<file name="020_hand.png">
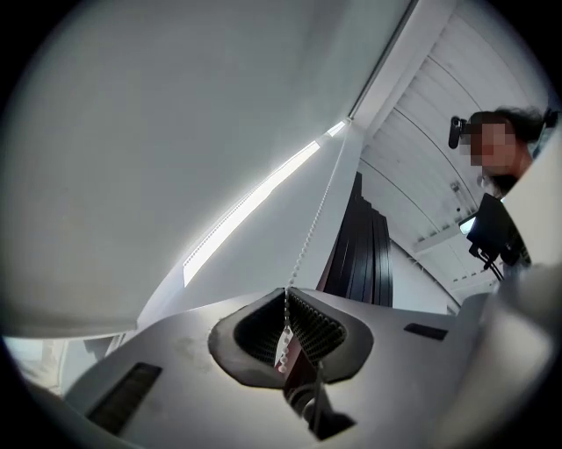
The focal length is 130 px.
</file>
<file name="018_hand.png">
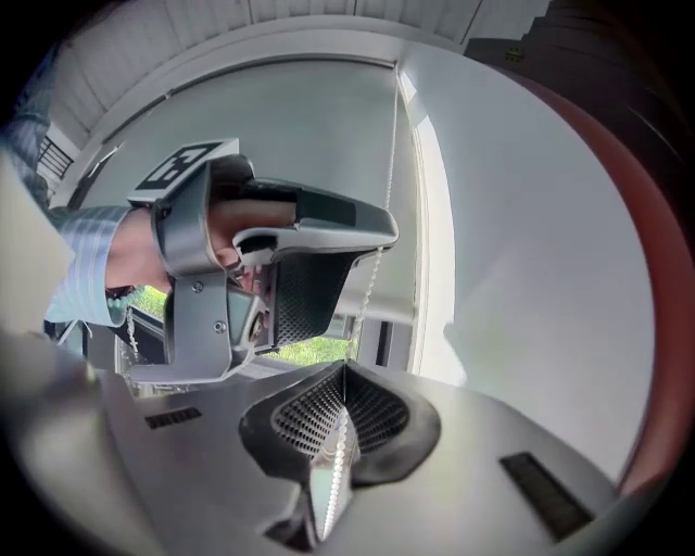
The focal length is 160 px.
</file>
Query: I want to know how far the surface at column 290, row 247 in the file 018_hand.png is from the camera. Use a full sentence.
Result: The distance between the lens and the surface at column 290, row 247 in the file 018_hand.png is 10.8 centimetres.
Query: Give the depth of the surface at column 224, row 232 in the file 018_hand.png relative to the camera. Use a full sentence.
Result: The distance between the camera and the surface at column 224, row 232 in the file 018_hand.png comes out to 9.5 centimetres.
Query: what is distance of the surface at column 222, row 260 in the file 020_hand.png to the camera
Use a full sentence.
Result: The camera sees the surface at column 222, row 260 in the file 020_hand.png at a depth of 22.6 centimetres.
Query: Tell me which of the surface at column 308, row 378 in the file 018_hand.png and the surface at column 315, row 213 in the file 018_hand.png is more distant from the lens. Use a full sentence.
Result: Comparing the surface at column 315, row 213 in the file 018_hand.png and the surface at column 308, row 378 in the file 018_hand.png, the more distant object is the surface at column 315, row 213 in the file 018_hand.png.
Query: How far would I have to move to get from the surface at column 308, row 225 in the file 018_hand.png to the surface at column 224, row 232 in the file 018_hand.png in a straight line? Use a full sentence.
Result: The distance of the surface at column 308, row 225 in the file 018_hand.png from the surface at column 224, row 232 in the file 018_hand.png is about 6.0 centimetres.
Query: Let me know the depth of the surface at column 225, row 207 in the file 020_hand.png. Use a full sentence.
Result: The estimated depth of the surface at column 225, row 207 in the file 020_hand.png from the camera is 26.8 centimetres.
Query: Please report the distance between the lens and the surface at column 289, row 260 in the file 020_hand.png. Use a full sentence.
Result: From where the picture was taken, the surface at column 289, row 260 in the file 020_hand.png is about 25.8 centimetres away.
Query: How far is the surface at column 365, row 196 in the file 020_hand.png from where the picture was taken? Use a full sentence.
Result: The surface at column 365, row 196 in the file 020_hand.png sits 182.4 centimetres from the camera.
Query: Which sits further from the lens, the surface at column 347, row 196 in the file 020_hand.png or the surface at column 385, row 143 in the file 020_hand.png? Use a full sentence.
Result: Between the surface at column 385, row 143 in the file 020_hand.png and the surface at column 347, row 196 in the file 020_hand.png, the one lying at greater depth is the surface at column 385, row 143 in the file 020_hand.png.
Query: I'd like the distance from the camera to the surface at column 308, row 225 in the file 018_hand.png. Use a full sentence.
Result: The z-distance from the camera to the surface at column 308, row 225 in the file 018_hand.png is 10.2 centimetres.
